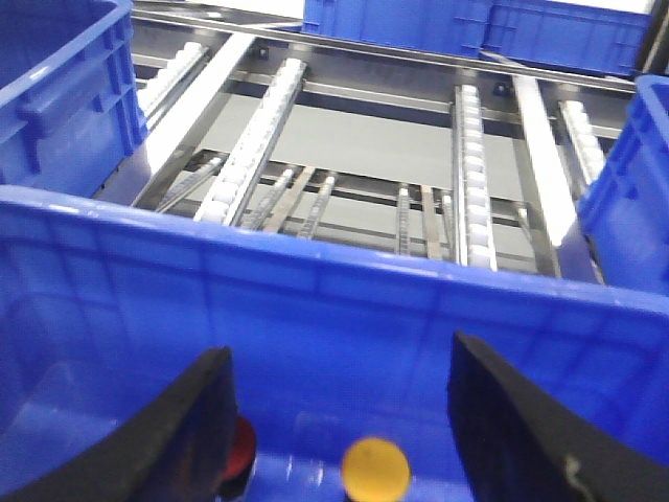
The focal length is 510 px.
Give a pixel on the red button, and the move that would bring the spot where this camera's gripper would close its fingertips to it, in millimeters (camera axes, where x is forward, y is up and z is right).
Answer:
(243, 455), offset (169, -88, -54)

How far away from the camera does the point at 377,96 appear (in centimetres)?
86.9

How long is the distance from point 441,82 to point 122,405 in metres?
0.70

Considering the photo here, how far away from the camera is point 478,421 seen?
0.352 ft

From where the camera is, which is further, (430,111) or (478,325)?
(430,111)

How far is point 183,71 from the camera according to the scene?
792mm

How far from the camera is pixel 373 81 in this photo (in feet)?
2.85

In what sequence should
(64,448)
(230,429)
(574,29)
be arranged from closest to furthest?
(230,429), (64,448), (574,29)

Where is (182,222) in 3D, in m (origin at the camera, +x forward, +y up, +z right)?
(0.294, 0.010, -0.089)

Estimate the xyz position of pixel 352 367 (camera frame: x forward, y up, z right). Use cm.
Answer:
(35.0, -8.7, 1.0)

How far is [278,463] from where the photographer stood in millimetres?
353

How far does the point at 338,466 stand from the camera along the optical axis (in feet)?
1.17

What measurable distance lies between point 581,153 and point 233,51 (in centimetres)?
53.6

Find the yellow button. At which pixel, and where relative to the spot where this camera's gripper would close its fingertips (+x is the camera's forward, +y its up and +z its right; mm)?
[376,472], offset (167, -96, 20)

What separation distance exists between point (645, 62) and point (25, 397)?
1.57 m

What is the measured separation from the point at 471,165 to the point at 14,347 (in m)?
0.52

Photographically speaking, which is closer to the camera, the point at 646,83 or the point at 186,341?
the point at 186,341

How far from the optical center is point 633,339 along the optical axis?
0.29 metres

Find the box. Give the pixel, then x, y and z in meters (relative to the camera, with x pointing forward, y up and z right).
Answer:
(315, 303), at (0.310, -0.038, -0.014)

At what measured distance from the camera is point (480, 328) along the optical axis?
0.30 metres
